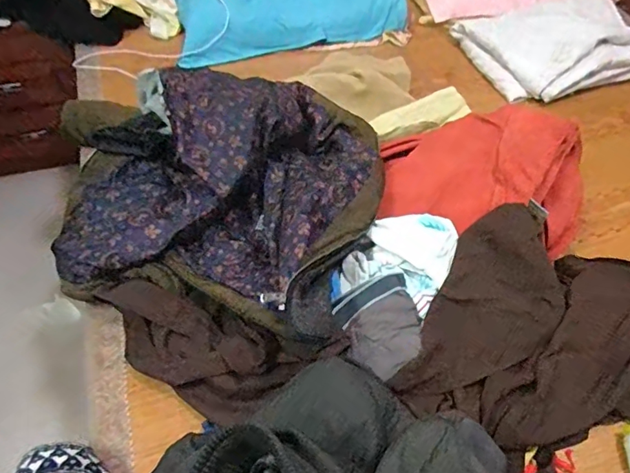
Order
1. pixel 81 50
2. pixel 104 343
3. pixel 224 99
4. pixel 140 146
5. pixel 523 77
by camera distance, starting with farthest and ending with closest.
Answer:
pixel 81 50 → pixel 523 77 → pixel 140 146 → pixel 224 99 → pixel 104 343

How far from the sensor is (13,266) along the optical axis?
1.83m

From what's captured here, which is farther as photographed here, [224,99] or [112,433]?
[224,99]

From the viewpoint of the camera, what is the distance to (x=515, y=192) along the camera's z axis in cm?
79.5

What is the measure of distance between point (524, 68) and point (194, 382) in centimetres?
110.3

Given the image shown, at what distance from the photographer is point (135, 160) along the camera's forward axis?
1000 mm

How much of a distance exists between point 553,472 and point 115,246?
2.482ft

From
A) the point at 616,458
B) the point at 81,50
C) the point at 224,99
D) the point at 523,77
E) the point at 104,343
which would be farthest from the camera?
the point at 81,50

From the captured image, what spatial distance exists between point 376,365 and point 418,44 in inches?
44.88

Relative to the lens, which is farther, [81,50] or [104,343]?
[81,50]

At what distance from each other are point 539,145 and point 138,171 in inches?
30.16

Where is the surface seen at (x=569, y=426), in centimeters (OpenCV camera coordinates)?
(36.4, 27.1, 60.7)

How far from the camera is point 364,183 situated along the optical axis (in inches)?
31.44

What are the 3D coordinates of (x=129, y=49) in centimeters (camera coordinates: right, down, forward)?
(-50.9, -51.4, 141.5)

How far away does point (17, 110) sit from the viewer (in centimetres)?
159.6

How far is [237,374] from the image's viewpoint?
0.68 meters

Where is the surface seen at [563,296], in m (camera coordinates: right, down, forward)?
(0.379, 0.091, 0.662)

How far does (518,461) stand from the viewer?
0.58 metres

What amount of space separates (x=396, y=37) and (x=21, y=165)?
1320 millimetres

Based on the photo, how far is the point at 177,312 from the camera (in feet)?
2.55

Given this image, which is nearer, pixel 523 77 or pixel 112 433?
pixel 112 433

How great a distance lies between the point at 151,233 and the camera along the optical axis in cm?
80.6

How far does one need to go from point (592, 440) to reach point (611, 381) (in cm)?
9.2
